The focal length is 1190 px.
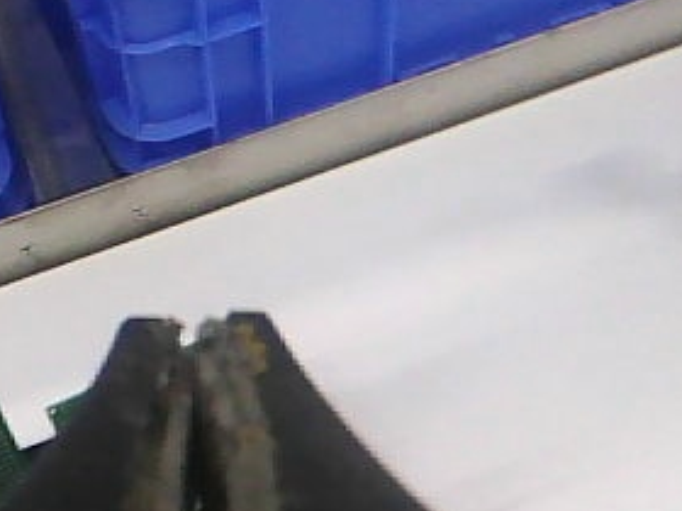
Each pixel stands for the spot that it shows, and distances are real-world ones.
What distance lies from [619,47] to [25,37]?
1.023 ft

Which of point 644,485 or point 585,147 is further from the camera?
point 585,147

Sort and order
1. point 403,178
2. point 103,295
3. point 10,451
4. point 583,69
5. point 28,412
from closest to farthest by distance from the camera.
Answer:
point 10,451 < point 28,412 < point 103,295 < point 403,178 < point 583,69

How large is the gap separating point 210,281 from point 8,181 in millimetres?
106

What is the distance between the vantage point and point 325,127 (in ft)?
1.925

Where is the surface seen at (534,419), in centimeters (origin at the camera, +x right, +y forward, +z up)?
(7.5, 49.8, -6.4)

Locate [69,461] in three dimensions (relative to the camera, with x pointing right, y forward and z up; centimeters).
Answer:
(-2.0, 8.9, -1.5)

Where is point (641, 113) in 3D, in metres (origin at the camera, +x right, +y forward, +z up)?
(0.149, 0.617, 0.072)

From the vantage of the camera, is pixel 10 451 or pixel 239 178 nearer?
pixel 10 451

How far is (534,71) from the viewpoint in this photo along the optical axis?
625mm

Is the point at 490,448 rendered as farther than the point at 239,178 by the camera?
No

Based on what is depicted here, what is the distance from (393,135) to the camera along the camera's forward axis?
0.611 metres

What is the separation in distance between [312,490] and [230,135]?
1.648 feet

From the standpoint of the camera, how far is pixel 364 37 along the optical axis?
1.856ft

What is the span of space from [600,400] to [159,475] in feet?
1.414

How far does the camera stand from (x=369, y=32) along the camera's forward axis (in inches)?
22.24

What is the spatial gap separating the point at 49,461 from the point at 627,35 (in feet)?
1.926

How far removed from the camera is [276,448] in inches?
3.54

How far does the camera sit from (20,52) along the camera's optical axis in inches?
23.76

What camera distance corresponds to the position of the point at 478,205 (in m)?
0.580

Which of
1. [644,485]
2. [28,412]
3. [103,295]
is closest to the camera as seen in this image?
[644,485]

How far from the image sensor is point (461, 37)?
1.961 ft

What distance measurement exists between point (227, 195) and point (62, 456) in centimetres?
50.4
